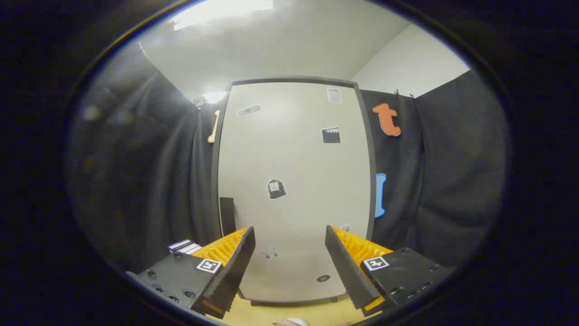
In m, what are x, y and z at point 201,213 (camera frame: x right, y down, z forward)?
(-0.570, 0.315, 0.759)

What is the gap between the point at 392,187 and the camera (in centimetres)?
75.2

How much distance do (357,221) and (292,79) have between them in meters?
0.440

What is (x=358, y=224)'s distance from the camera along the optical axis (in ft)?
0.971

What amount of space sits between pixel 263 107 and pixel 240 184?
0.208 m

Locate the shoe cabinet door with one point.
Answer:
(294, 181)

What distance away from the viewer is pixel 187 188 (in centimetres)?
75.8

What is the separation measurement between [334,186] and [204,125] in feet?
3.327

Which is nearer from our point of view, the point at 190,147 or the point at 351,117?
the point at 351,117

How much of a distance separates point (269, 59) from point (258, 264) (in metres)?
1.962

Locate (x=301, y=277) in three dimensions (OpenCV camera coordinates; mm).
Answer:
(23, 317, 278)

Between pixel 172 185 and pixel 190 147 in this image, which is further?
pixel 190 147

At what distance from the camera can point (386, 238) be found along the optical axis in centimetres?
74.6

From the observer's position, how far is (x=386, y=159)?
0.768 metres

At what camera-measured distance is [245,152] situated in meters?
0.306

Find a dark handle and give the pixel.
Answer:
[227, 215]

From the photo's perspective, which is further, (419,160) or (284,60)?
(284,60)

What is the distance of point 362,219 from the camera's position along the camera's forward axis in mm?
297

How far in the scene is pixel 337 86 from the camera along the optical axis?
33.4 centimetres

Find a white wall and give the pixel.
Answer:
[407, 59]
